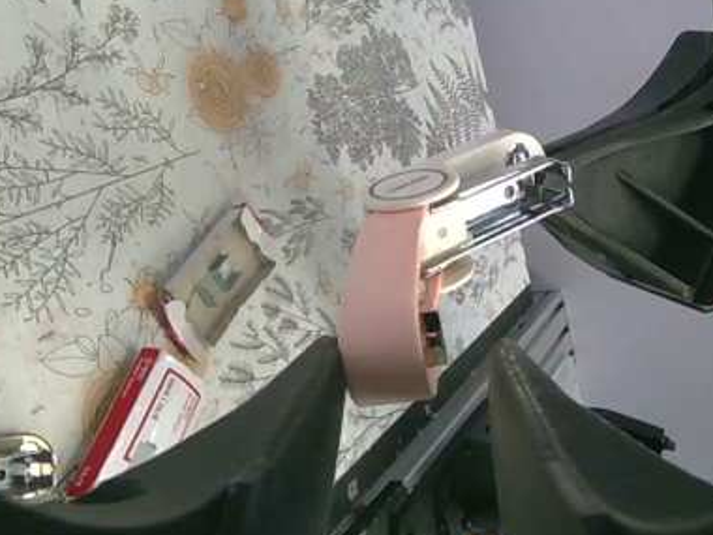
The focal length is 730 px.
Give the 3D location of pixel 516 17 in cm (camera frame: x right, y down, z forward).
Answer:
(16.3, -25.3, 72.3)

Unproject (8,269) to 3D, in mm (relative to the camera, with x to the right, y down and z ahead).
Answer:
(-132, 1, 291)

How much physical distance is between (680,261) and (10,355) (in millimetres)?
250

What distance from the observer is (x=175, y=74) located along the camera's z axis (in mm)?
370

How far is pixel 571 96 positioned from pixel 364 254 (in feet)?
2.06

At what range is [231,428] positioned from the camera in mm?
96

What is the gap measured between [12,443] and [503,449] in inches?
8.67

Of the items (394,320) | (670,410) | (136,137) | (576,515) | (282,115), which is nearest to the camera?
(576,515)

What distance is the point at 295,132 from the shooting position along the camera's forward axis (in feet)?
1.46

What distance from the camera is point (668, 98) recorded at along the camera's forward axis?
0.830ft

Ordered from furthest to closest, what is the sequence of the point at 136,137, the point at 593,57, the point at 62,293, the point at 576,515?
the point at 593,57 > the point at 136,137 > the point at 62,293 > the point at 576,515

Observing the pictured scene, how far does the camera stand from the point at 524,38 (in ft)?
2.38

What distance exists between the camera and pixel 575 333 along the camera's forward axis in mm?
817

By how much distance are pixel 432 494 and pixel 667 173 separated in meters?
0.34

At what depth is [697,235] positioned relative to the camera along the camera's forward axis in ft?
0.80

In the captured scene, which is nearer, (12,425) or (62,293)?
(12,425)

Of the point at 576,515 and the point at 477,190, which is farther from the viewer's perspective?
the point at 477,190

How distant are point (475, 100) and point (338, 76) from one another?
0.22 metres

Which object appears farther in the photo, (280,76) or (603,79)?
(603,79)

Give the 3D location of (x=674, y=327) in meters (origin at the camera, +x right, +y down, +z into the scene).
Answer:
(0.341, 0.065, 0.752)

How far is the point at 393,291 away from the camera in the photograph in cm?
14.3

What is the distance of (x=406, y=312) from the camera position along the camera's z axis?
0.445 feet

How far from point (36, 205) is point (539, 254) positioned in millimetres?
602
